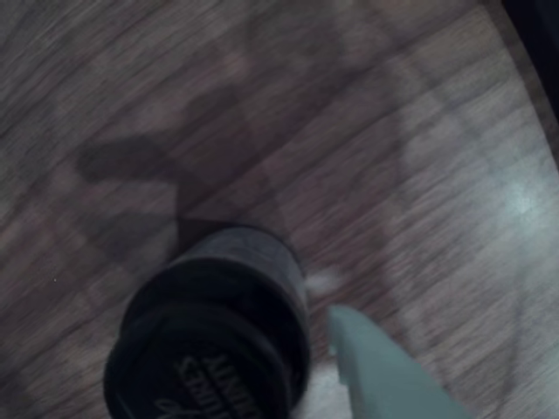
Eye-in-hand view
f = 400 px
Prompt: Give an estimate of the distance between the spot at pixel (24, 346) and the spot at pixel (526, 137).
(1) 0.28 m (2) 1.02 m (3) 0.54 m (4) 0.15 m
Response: (1)

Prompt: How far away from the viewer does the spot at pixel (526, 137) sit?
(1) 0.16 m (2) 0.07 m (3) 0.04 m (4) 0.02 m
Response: (1)

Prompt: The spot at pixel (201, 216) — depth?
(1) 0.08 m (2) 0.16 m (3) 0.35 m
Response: (2)

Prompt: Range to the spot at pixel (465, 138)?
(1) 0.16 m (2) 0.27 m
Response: (1)

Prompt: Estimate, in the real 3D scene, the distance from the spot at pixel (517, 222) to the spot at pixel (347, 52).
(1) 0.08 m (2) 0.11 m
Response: (2)

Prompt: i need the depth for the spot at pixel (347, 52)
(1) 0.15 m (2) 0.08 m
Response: (1)

